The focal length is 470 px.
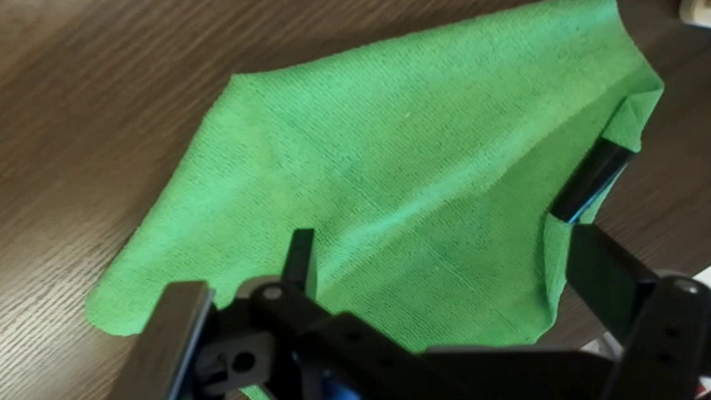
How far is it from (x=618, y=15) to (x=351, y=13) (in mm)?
131

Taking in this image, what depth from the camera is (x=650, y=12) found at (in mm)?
232

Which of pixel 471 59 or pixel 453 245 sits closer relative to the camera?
pixel 471 59

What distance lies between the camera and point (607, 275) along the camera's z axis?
0.14m

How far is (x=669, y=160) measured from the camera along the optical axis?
0.28 meters

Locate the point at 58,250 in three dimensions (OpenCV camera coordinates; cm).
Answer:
(-15.9, 2.7, 25.5)

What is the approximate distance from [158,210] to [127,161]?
0.03 metres

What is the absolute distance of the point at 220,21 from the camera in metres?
0.21

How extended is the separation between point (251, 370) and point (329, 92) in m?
0.14

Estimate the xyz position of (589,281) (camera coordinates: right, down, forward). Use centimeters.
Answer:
(7.4, 2.6, 14.6)

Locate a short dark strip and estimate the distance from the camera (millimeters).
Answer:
(591,181), 260 millimeters

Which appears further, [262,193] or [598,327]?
[598,327]

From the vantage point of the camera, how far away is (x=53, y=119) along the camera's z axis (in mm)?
225

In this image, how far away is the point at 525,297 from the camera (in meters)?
0.30

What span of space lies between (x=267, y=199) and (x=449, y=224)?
106 mm

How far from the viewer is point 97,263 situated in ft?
0.86

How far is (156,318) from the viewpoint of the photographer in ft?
0.34

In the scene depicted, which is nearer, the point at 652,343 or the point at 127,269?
the point at 652,343
